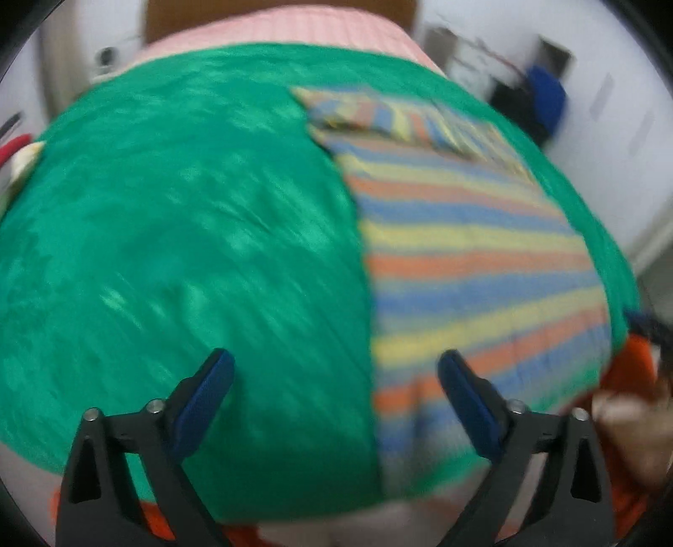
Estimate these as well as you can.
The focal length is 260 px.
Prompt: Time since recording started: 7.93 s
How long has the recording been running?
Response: 7.93 seconds

Prompt: Could you estimate how much farther the point at (451, 72) is from the camera than the green bedspread at (168, 236)? No need to be exact.
Response: about 95 centimetres

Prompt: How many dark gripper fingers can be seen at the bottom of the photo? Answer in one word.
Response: Two

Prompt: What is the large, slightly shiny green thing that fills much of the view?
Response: It is a green bedspread covering a bed.

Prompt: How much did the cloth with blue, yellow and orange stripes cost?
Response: Can't tell from the photo.

